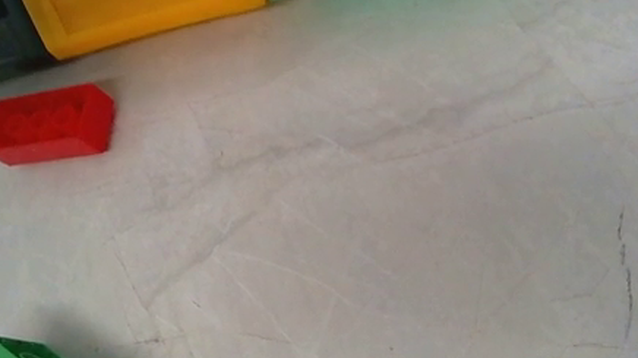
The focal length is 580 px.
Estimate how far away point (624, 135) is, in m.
0.212
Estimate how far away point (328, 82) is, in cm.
26.7
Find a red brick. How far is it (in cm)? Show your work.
Position in the image: (49, 122)
Edge pixels: (44, 91), (54, 159)
Apparent size = √((54 - 44)² + (159 - 91)²) = 69 px
Real size ≈ 3.6 cm
Depth = focal length × real size / apparent size = 580 × 3.6 / 69 = 30.3 cm
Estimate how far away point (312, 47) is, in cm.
27.8
